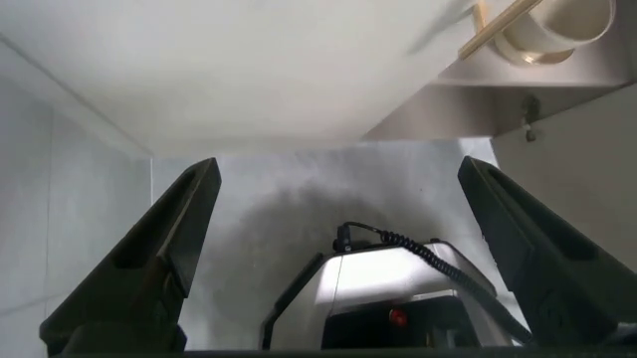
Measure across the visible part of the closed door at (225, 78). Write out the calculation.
Real size ≈ 34.4 cm
Opposite edges: (51, 78), (436, 78)
Size in pixels = 436 − 51 = 385 px
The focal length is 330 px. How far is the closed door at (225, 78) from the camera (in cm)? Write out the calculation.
Depth = focal length × real size ÷ size in pixels = 330 × 34.4 ÷ 385 = 29.5 cm
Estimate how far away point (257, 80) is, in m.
0.297
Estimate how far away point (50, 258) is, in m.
0.360
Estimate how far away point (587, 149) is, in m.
0.570
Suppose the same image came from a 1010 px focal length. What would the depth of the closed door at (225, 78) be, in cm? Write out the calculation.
Depth = focal length × real size ÷ size in pixels = 1010 × 34.4 ÷ 385 = 90.2 cm
